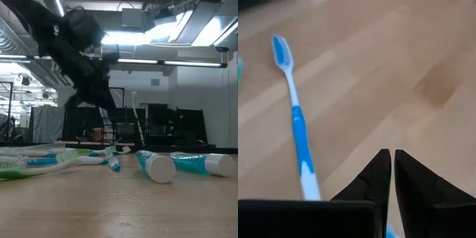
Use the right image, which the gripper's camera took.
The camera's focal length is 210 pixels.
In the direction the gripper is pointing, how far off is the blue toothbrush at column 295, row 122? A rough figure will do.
approximately 8 centimeters
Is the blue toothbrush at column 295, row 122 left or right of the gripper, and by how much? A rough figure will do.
8 centimeters to the left
